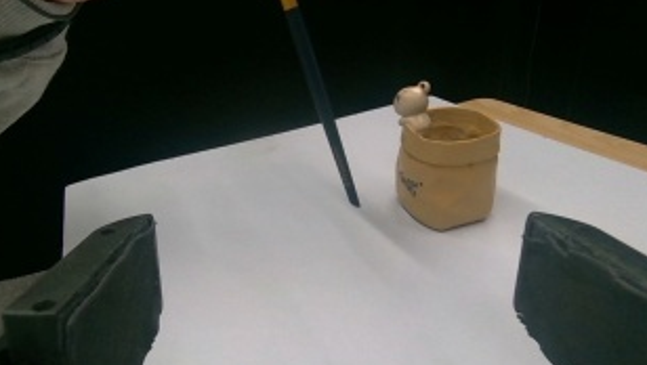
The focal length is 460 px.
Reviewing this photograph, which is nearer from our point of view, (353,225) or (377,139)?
(353,225)

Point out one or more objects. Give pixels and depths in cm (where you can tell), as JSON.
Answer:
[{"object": "tan sack-shaped pot", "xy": [446, 166], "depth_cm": 34.0}, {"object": "slim dark pencil", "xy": [322, 99]}]

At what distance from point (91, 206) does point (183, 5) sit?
0.736 meters

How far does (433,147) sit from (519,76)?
1245 millimetres

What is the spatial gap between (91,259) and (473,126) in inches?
13.92

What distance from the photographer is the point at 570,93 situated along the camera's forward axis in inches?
56.58

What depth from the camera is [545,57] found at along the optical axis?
1424 mm

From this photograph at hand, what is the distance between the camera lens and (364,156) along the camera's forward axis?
1.667ft

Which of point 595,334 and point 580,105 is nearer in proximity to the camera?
point 595,334

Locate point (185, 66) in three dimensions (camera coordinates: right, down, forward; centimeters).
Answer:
(-33.3, -28.1, 109.9)

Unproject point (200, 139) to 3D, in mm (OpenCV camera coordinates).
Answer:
(-324, -113, 1194)

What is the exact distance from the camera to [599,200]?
39.2cm

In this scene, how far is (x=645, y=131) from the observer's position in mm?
1402

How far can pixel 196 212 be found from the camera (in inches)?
16.60

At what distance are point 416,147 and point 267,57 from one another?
84.5 centimetres

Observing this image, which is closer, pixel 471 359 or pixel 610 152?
pixel 471 359

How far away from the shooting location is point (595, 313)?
0.076 metres

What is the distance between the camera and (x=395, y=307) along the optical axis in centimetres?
29.3
